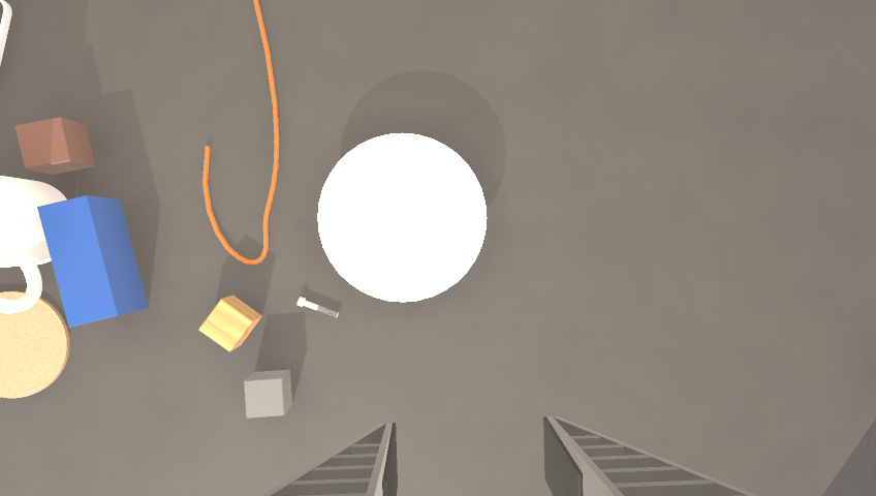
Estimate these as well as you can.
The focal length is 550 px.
From the hand camera's perspective, the block at (92, 258) is offset from the gripper centerline by 3.7 centimeters up.
To aim the arm at the bowl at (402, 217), jog it 3.2 centimeters left and 6.9 centimeters up.
In the pointing direction, the distance still to close between the jaws and the block at (230, 322) is 28.6 centimeters.
With respect to the fingers, the bolt is located on the left.
The gripper is lined up with the cube at (55, 146) once it moves 29.5 centimeters left and 12.2 centimeters up.
In the gripper's forward direction, the gap from the tips to the bolt measures 31.1 centimeters.
Only counting the approach direction, the bowl is forward of the fingertip plane by 31.6 centimeters.
